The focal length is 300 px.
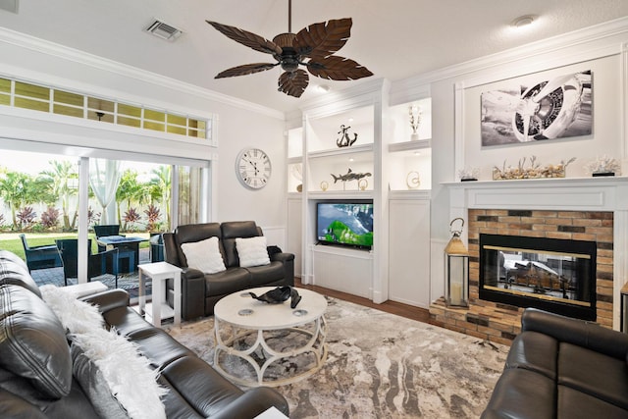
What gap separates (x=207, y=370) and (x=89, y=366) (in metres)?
0.58

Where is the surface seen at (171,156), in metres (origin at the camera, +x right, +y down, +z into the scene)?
(-1.89, -0.70, 3.96)

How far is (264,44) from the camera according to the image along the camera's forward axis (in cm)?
176

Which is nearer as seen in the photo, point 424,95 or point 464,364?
point 464,364

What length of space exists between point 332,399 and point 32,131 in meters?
3.63

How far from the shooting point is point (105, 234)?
348 centimetres

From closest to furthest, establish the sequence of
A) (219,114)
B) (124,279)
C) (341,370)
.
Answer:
(341,370) < (124,279) < (219,114)

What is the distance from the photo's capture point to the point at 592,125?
2.72m

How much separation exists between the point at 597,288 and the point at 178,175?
4.76m

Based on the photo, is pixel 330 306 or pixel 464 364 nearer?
pixel 464 364

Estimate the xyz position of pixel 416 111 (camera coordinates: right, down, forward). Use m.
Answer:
(1.35, -1.29, 3.95)

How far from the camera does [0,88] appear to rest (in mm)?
2809

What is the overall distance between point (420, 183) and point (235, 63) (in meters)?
2.80

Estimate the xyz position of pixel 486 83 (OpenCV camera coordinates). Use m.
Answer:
(1.90, -1.38, 3.30)

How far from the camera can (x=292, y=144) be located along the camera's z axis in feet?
17.5

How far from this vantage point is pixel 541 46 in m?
2.94

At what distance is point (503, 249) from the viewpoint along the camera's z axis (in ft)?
10.4

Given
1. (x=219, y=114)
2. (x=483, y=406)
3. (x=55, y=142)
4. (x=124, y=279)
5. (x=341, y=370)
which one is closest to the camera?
(x=483, y=406)

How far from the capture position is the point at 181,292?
3.23 m

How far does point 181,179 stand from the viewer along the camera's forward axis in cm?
414

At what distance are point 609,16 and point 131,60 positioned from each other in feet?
15.0

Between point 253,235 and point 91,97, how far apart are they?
250 cm

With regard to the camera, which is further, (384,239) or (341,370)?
(384,239)
